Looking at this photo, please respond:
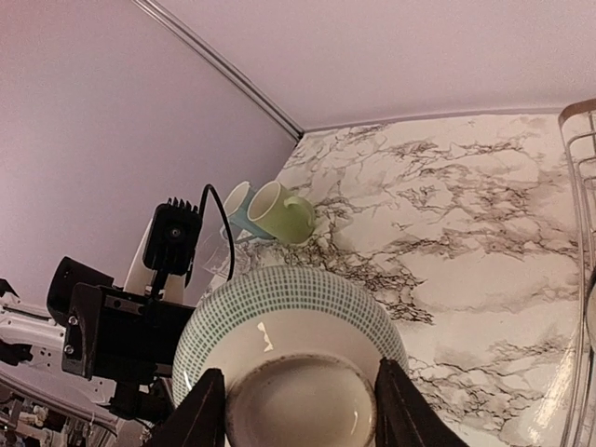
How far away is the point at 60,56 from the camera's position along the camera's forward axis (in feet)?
1.82

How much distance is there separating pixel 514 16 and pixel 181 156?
2.409 feet

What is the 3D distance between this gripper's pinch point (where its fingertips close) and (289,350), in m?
0.01

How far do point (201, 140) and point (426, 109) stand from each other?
538 mm

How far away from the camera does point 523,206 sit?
302mm

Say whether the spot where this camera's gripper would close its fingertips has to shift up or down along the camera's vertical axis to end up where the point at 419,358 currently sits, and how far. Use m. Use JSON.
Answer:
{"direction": "down", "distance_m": 0.096}

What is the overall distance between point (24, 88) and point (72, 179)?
25.9cm

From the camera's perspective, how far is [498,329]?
0.26 meters

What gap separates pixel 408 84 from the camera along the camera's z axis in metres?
0.50

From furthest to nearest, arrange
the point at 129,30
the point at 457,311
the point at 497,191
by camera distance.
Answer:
the point at 129,30
the point at 497,191
the point at 457,311

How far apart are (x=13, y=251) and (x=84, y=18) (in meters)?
0.59

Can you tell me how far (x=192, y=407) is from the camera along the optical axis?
0.231ft

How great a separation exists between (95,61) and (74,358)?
2.365 ft

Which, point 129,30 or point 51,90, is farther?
point 129,30

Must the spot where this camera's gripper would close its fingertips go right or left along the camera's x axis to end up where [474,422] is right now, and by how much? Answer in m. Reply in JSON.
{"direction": "right", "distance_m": 0.169}

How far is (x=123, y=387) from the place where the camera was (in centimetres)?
52.5

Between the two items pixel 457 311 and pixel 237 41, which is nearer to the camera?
pixel 457 311

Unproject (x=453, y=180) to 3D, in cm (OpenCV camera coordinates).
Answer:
(22.6, -5.7, 40.2)

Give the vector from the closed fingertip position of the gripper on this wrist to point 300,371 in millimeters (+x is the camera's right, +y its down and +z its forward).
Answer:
(2, -4, 2)

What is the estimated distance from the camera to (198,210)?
0.25m

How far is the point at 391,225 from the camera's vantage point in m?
0.44

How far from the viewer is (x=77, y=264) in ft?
0.87

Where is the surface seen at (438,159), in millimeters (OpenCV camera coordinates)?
(223, -93, 444)

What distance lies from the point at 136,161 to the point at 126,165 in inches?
1.05

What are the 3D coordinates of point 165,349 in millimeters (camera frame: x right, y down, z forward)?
(-96, 99, 221)

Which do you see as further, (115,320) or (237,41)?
(237,41)

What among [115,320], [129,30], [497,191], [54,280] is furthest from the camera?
[129,30]
